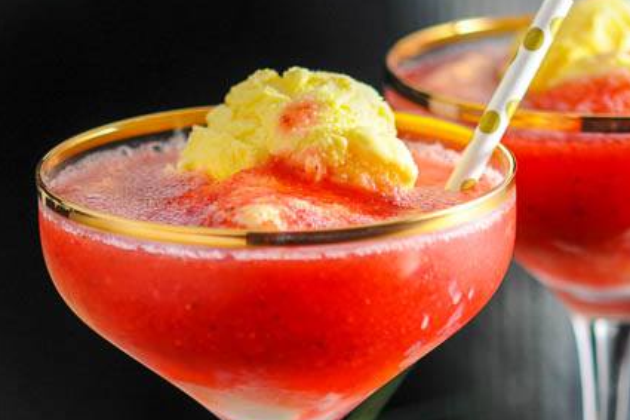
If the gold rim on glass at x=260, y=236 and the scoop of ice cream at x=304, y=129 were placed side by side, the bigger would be the gold rim on glass.
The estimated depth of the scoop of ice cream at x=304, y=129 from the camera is 59.9 cm.
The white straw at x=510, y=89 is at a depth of 61.6 cm.
